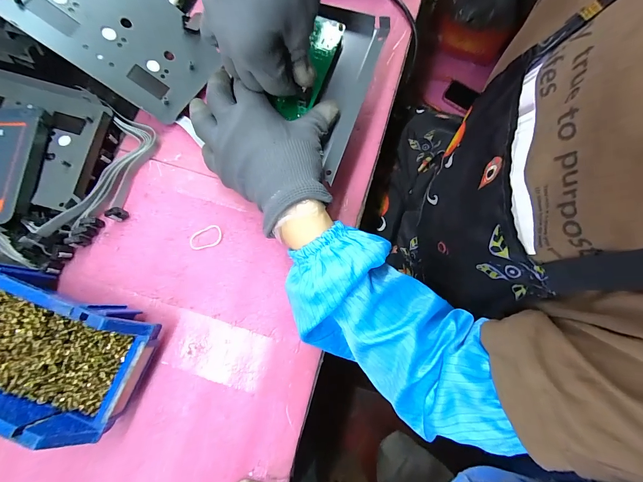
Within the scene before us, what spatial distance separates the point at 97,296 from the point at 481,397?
35.1 cm

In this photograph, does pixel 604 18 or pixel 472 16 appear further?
pixel 472 16

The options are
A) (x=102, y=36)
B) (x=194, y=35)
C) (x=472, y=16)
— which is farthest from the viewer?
(x=472, y=16)

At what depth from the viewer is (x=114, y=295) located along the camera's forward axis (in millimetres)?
305

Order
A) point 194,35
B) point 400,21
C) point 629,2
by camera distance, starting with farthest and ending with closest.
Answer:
point 400,21 → point 194,35 → point 629,2

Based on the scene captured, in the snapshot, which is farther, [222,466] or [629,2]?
[222,466]

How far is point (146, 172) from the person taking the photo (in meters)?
0.339

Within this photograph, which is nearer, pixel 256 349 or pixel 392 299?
pixel 392 299

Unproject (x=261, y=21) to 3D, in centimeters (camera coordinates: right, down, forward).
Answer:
(-4.0, -14.6, 20.1)

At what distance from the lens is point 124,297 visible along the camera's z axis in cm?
30.5

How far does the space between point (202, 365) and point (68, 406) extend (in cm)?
10.5

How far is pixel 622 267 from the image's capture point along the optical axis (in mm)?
161

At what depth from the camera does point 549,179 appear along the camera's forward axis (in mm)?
189

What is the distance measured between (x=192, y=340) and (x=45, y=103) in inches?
12.07

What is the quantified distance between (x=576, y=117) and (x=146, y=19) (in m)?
0.416

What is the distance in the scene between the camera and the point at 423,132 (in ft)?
1.768

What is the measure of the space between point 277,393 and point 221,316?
0.310ft

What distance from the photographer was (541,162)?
0.195 meters

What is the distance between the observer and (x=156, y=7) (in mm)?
340

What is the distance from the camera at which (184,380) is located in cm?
29.4

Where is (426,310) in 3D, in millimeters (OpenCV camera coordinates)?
(84, 56, 243)

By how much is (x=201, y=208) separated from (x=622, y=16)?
351 millimetres

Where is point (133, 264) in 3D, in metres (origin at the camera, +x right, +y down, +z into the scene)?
(-0.196, 0.025, 0.316)
